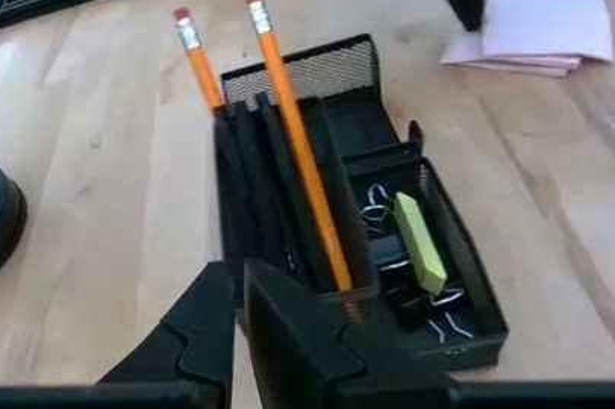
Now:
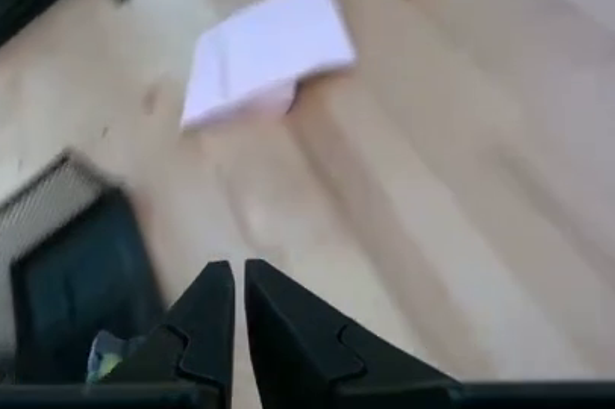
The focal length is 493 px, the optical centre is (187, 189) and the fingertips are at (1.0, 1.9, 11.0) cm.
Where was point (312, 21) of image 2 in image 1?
[588, 18]
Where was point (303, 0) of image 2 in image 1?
out of view
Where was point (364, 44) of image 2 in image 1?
out of view
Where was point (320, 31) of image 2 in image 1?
[592, 27]
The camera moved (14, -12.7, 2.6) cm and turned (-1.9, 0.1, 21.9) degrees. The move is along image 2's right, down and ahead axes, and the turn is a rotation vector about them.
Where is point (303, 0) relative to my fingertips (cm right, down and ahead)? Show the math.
In image 1: out of view, so can't triangulate
Depth ≈ 31.2 cm
Right of the camera = (x - centre x) · depth / focal length = (303 - 187) · 31.2 / 493 = 7.3 cm
Down from the camera = (y - centre y) · depth / focal length = (0 - 189) · 31.2 / 493 = -12.0 cm
From the fingertips = (right, down, depth) - fingertips = (7.3, -12.0, 31.2) - (1.0, 1.9, 11.0) = (6.3, -13.9, 20.2) cm
Would closing now pinch that exact spot? no
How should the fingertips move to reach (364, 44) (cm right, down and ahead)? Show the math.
In image 1: out of view, so can't triangulate
Depth ≈ 28.1 cm
Right of the camera = (x - centre x) · depth / focal length = (364 - 187) · 28.1 / 493 = 10.1 cm
Down from the camera = (y - centre y) · depth / focal length = (44 - 189) · 28.1 / 493 = -8.3 cm
From the fingertips = (right, down, depth) - fingertips = (10.1, -8.3, 28.1) - (1.0, 1.9, 11.0) = (9.1, -10.2, 17.1) cm
Would closing now pinch that exact spot? no
